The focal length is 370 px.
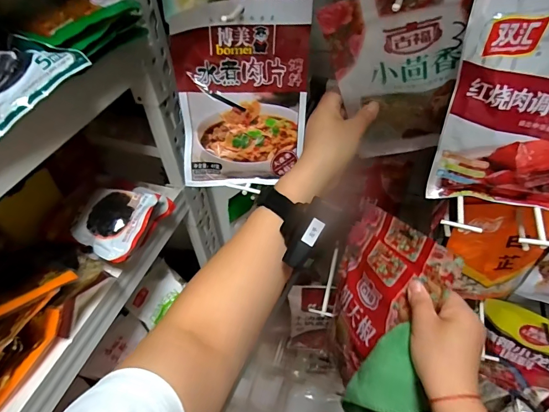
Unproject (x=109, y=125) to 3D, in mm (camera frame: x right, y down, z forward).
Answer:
(-356, -172, 789)

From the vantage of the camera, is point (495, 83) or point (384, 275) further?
point (384, 275)

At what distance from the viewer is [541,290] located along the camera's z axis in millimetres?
542

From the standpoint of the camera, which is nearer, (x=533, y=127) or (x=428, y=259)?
(x=533, y=127)

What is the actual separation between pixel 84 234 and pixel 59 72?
0.291 meters

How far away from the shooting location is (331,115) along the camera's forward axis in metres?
0.418

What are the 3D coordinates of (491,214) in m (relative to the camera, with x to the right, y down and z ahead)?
(0.258, 0.011, 0.449)

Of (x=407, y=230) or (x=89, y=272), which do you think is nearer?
(x=407, y=230)

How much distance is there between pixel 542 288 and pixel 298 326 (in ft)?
1.320

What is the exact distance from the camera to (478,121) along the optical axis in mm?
356

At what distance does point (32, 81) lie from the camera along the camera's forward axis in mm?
389

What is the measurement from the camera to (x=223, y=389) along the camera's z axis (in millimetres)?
313

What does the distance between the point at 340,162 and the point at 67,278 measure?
432 mm

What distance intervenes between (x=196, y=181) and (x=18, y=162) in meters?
0.193

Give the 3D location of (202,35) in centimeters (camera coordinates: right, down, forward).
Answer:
(-7.3, -17.2, 37.8)

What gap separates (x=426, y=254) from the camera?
0.418 m

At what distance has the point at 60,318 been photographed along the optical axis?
510 millimetres

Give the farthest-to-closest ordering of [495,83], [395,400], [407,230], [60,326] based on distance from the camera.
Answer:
[60,326], [407,230], [395,400], [495,83]

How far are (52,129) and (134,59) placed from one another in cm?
18.2

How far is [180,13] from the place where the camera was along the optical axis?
348mm

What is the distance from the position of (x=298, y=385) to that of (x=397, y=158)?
78.8 centimetres

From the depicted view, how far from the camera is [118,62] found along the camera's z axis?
50.3cm

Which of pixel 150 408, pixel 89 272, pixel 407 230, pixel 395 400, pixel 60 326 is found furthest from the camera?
pixel 89 272
